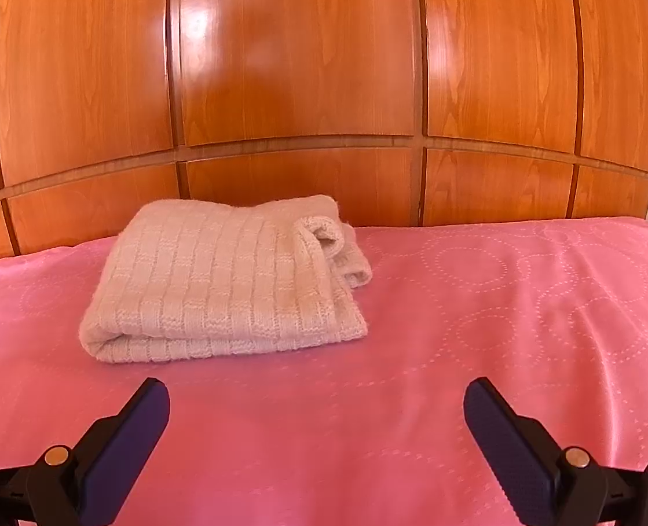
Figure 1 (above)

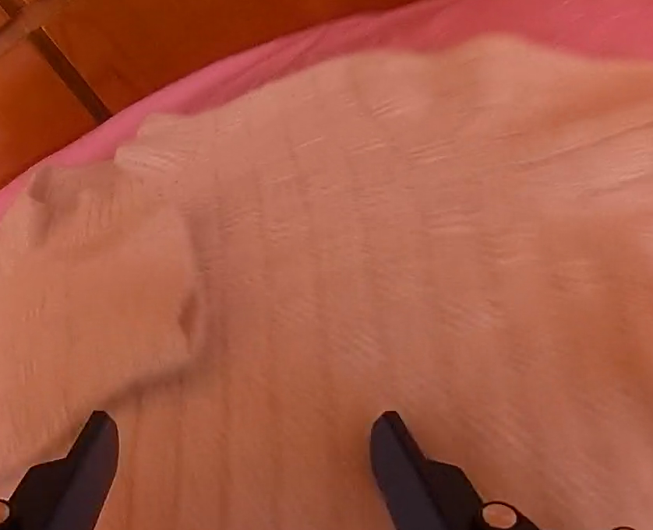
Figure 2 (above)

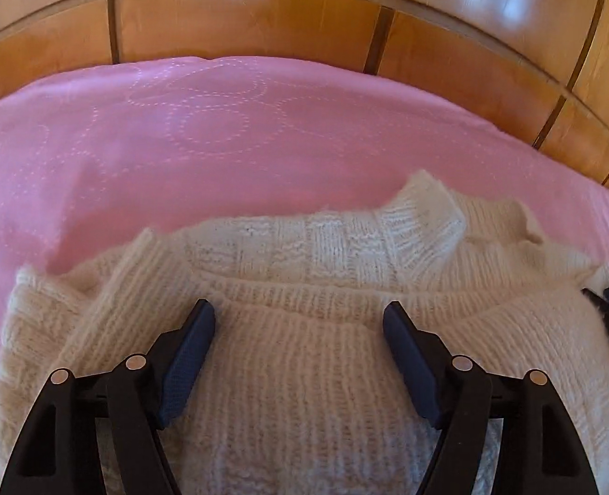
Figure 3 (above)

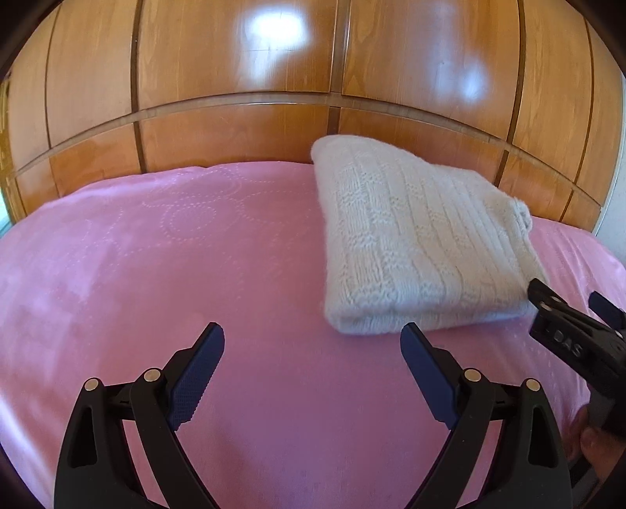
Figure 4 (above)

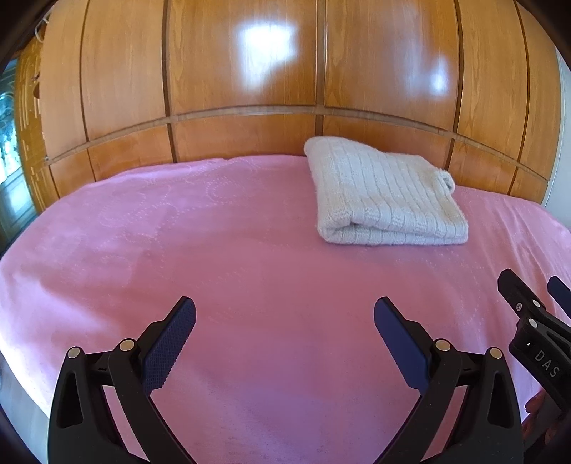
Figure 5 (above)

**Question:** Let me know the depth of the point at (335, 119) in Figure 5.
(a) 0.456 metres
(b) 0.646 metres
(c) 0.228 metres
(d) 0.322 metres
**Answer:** a

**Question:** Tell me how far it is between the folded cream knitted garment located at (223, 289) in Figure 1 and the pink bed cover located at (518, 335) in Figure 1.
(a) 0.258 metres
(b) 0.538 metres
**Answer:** a

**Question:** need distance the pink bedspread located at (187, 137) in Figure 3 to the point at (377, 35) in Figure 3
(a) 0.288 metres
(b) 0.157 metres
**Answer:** a

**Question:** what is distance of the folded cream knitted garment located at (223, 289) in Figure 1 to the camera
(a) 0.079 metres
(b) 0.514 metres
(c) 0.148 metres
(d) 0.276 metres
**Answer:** d

